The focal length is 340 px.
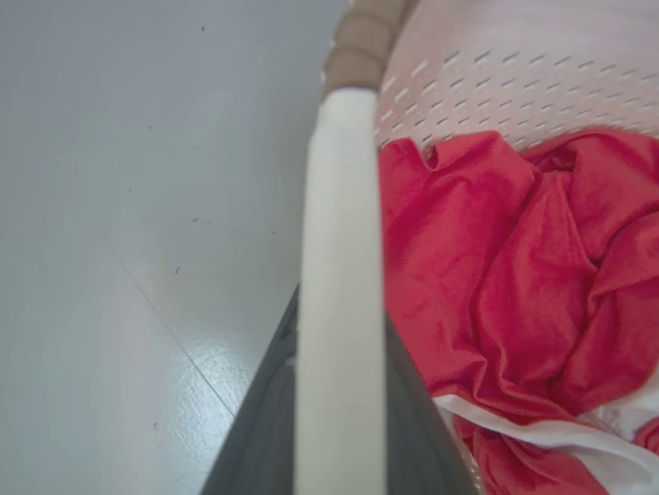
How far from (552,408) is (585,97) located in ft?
0.480

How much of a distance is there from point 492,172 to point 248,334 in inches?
6.34

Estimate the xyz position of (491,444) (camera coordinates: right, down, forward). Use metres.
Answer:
(0.076, 0.093, 0.151)

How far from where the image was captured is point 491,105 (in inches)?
6.11

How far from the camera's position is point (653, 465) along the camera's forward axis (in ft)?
0.390

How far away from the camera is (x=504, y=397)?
0.513 ft

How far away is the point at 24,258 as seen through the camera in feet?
0.601

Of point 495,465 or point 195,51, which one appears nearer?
point 495,465

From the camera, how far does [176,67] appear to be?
8.02 inches

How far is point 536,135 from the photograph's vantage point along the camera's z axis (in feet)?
0.569

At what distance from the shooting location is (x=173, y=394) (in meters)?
0.189

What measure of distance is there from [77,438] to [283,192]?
18.0 centimetres

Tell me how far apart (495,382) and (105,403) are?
20.8 centimetres

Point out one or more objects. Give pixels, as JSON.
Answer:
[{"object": "handle", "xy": [342, 239]}]

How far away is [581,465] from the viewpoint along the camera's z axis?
12.8cm

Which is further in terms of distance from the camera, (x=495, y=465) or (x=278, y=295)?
(x=278, y=295)

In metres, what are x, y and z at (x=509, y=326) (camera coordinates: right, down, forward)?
(0.090, 0.039, 0.163)
